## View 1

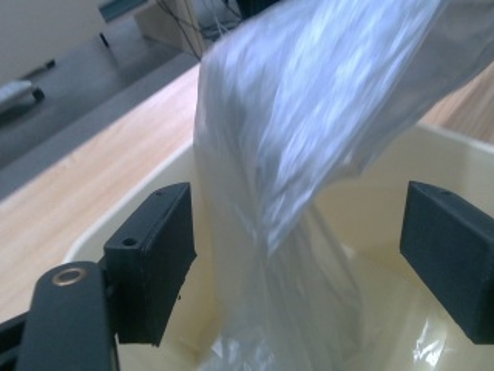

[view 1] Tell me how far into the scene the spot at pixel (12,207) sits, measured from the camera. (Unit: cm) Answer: Around 39.1 centimeters.
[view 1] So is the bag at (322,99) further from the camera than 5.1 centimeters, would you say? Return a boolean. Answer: true
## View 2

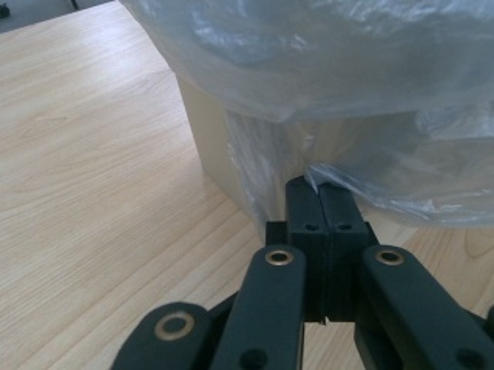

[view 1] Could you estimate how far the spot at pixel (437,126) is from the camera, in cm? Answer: 33.8 centimeters, roughly.
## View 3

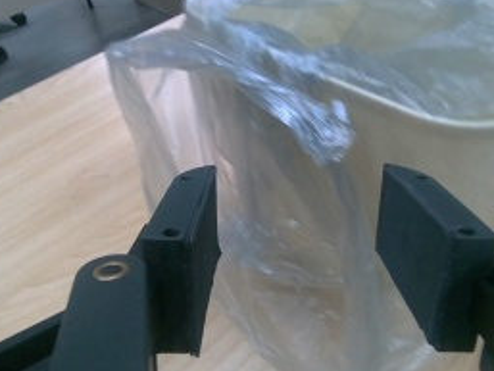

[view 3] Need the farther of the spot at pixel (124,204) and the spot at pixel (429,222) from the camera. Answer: It would be the spot at pixel (124,204).
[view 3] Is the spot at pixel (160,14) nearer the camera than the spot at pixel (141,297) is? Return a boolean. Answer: false
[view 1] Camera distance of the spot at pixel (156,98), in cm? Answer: Its depth is about 47.5 centimeters.
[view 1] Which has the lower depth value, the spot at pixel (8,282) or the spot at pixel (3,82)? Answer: The spot at pixel (8,282) is closer.
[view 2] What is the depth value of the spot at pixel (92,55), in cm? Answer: It's 33.8 centimeters away.
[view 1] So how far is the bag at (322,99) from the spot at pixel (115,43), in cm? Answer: The distance is about 220.5 centimeters.
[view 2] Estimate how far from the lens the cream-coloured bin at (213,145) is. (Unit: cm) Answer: About 18.6 centimeters.
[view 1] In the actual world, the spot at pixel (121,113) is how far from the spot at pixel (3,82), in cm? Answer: Roughly 42.6 centimeters.
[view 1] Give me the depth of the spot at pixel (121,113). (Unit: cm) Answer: Close to 152.9 centimeters.
